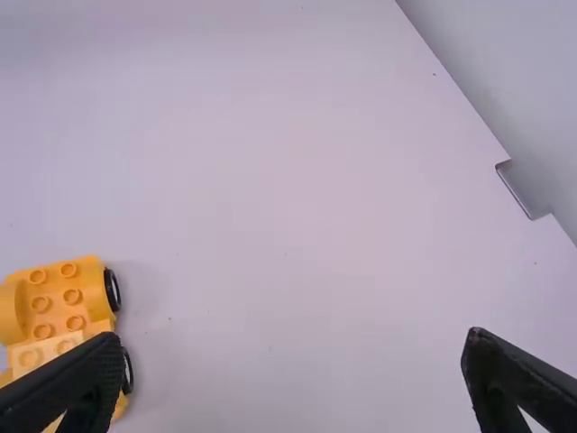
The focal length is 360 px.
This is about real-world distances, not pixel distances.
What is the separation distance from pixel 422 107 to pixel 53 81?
1.126ft

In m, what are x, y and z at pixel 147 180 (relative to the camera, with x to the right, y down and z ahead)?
(-0.108, -0.030, 0.268)

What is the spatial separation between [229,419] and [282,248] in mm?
119

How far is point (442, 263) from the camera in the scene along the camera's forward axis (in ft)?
0.97

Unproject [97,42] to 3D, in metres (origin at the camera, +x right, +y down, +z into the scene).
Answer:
(-0.171, -0.159, 0.313)

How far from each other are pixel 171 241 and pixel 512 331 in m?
0.28

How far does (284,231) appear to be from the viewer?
275mm

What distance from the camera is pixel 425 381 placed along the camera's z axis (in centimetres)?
25.1

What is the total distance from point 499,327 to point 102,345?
296 millimetres

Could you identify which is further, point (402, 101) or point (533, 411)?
point (402, 101)

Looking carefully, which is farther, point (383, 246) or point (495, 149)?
point (495, 149)

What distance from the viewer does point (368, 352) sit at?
0.25 metres

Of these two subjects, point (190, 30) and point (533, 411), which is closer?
point (533, 411)

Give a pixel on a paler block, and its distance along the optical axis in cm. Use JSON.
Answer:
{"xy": [35, 356], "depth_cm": 17.4}

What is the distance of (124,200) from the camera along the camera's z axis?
0.26 metres

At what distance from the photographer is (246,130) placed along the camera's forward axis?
12.11 inches

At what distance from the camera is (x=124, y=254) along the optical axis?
242 millimetres

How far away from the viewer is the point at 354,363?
0.805 feet
